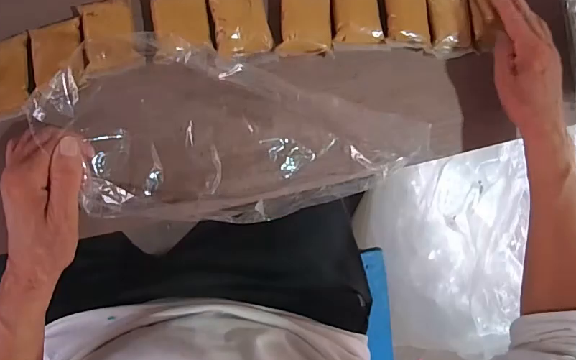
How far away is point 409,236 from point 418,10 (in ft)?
1.145

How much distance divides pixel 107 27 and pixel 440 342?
63.9 centimetres

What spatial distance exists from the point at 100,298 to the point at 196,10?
0.304m

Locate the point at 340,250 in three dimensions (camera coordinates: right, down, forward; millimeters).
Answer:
(56, 76, 472)

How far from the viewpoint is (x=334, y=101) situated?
1.261ft

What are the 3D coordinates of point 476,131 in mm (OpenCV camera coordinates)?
(189, -48, 412)

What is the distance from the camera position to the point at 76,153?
296 millimetres

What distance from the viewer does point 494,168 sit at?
572 millimetres

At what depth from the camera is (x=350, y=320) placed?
0.453 metres

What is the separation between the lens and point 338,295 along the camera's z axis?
0.461 metres

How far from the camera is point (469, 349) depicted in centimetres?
60.0

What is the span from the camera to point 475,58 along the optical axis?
404 mm

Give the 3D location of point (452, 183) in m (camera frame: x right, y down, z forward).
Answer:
(0.226, 0.007, 0.580)

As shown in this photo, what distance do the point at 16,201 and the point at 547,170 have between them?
17.33 inches

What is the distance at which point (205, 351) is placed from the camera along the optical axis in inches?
13.70

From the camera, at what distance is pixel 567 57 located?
0.438m
